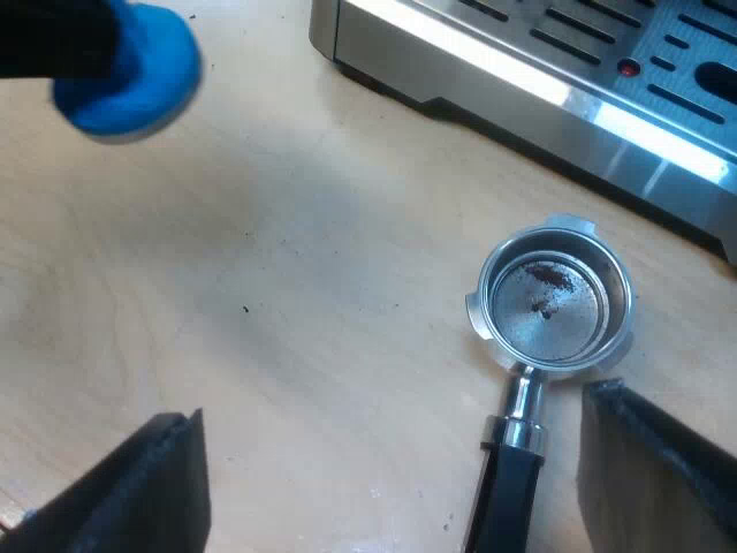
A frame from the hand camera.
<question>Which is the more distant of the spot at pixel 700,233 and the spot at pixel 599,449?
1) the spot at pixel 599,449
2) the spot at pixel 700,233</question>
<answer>2</answer>
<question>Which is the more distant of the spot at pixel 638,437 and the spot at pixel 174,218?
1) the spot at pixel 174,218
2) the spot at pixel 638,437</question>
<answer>1</answer>
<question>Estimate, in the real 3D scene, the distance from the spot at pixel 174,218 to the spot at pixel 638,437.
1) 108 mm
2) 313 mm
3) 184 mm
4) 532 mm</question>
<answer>2</answer>
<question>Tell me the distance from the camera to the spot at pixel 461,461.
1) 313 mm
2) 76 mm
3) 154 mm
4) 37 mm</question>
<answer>1</answer>
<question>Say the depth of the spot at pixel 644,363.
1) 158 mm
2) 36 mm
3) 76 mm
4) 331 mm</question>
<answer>4</answer>
